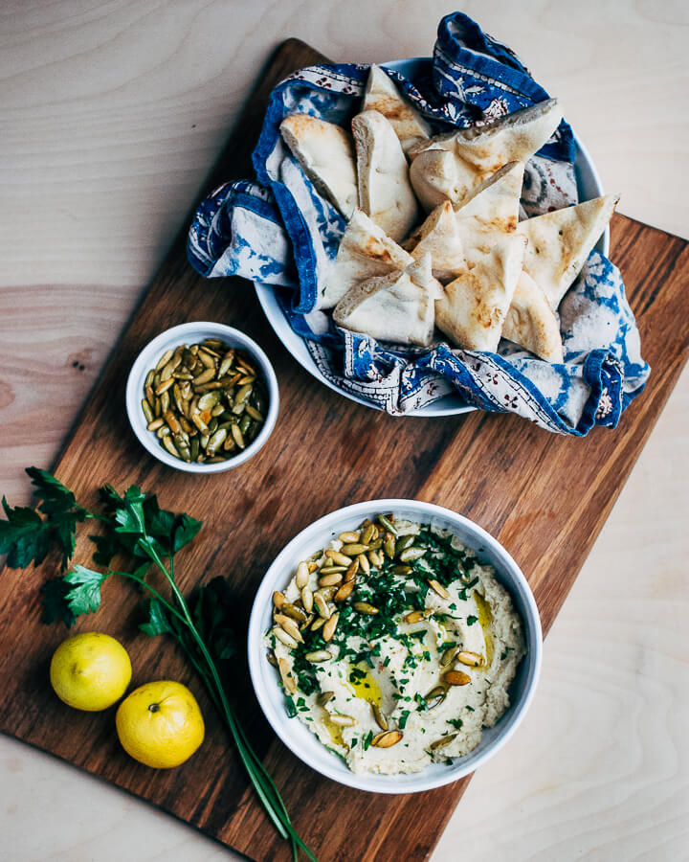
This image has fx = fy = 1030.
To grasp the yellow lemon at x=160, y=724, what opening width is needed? Approximately 5 centimeters
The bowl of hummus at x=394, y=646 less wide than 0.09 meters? No
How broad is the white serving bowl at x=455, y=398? Approximately 20 centimeters
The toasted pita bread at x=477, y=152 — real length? Approximately 9 centimeters
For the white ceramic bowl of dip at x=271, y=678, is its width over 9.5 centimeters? Yes
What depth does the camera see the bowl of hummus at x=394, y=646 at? Approximately 57 centimeters
